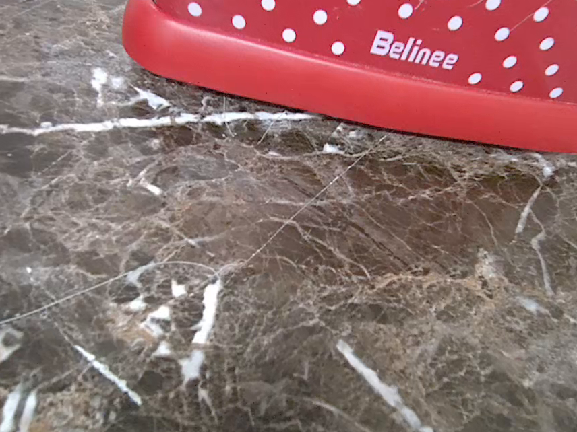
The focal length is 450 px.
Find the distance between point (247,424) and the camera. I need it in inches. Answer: 6.3 in.
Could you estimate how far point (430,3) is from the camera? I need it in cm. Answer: 19.9 cm.
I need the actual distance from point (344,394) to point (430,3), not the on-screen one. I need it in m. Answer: 0.159 m.
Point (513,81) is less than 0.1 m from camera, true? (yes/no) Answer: No.
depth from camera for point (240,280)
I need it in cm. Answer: 19.1 cm.
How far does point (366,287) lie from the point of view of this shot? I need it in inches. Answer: 7.9 in.
